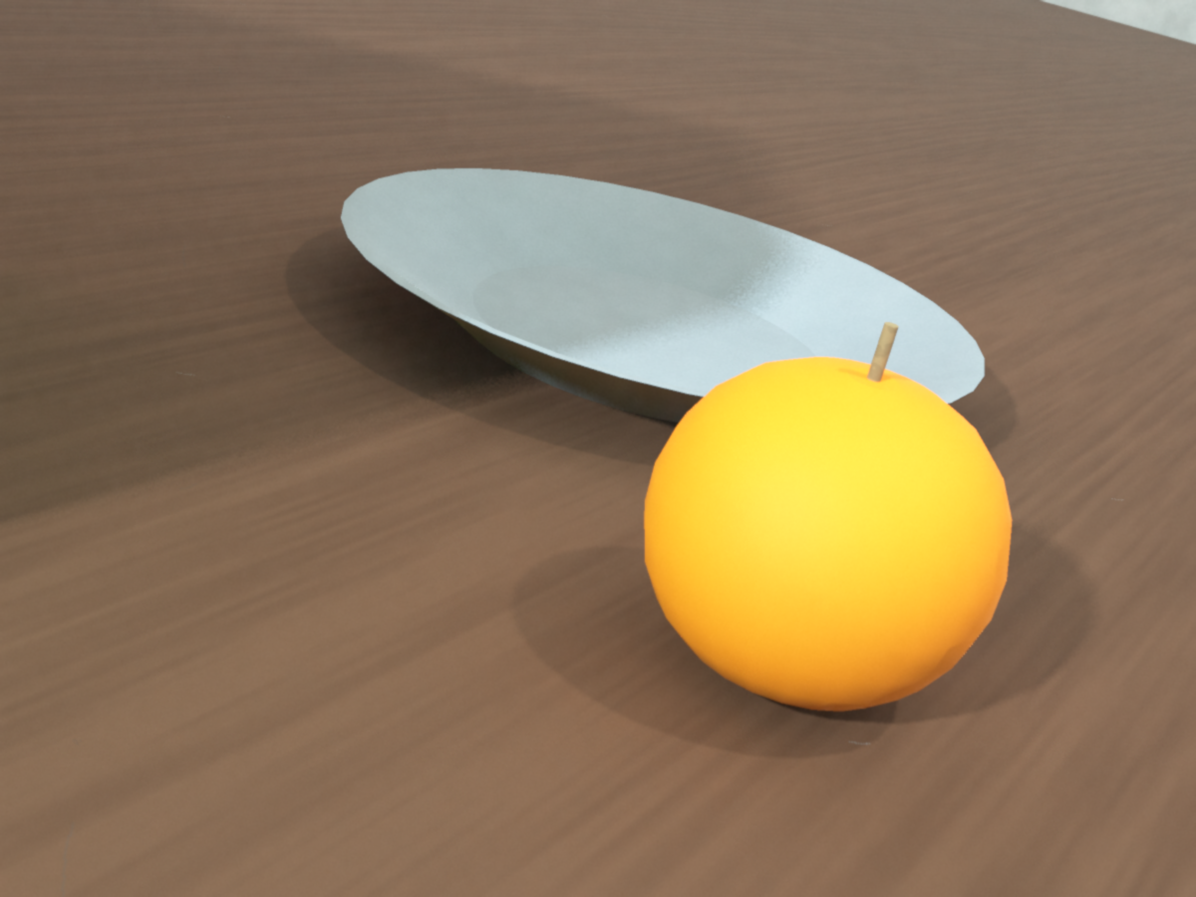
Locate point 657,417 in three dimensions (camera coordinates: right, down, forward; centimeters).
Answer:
(1.5, -0.8, 37.7)

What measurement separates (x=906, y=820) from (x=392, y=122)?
436 mm

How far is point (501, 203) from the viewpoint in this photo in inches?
18.60

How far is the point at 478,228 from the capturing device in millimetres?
457

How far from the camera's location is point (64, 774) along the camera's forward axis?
20.7 centimetres

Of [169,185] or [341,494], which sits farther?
[169,185]

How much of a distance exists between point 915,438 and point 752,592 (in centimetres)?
3.7

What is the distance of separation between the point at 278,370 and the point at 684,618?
14.2 cm

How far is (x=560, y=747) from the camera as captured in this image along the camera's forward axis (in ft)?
0.787

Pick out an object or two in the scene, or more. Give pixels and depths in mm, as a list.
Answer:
- plate (640, 287): 465 mm

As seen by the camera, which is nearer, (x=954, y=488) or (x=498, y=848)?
(x=498, y=848)

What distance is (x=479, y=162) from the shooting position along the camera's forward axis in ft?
1.903

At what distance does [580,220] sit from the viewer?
0.485 meters

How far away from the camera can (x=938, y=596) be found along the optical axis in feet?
0.783

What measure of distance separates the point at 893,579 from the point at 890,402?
31 mm

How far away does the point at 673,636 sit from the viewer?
11.04 inches

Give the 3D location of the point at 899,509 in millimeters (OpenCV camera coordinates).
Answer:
(48, 10, 235)

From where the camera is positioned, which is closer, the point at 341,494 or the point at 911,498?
the point at 911,498
